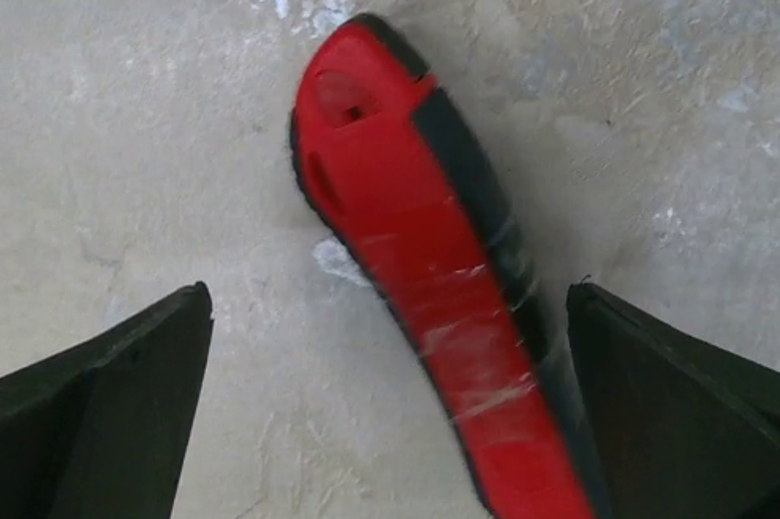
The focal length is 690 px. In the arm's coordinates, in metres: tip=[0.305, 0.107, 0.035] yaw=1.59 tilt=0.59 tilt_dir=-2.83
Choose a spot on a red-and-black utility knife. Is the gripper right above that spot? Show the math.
Red-and-black utility knife: pixel (397, 179)
Spot straight below the gripper: (390, 287)
Error right in the picture ≈ 0.001 m
Error up in the picture ≈ 0.024 m
Picture right, in the arm's axes = (cos(yaw), sin(yaw)) = (cos(1.59), sin(1.59)) = (-0.019, 1.000)
Picture up, in the arm's axes = (-sin(yaw), cos(yaw)) = (-1.000, -0.019)
Move = error right × picture right + error up × picture up = 0.001 × (-0.019, 1.000) + 0.024 × (-1.000, -0.019) = (-0.024, 0.001) m
Goal = tip + move = (0.305, 0.107) + (-0.024, 0.001) = (0.281, 0.108) m
Distance to move = √((-0.024)² + 0.001²) = 0.024 m
Lined up (within 0.02 m)? 0.024 ≥ 0.02, so no
